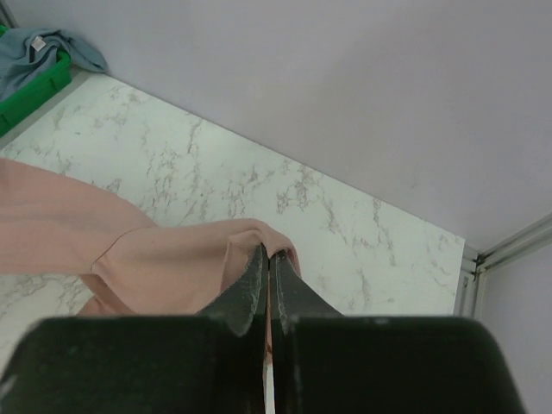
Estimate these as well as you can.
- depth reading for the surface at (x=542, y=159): 49 centimeters
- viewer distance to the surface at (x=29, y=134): 67 centimeters
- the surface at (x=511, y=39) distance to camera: 40 centimeters
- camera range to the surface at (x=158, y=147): 70 centimeters
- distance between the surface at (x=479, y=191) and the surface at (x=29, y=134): 87 centimeters
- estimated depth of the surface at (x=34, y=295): 52 centimeters
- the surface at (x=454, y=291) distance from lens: 63 centimeters
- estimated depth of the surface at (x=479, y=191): 58 centimeters
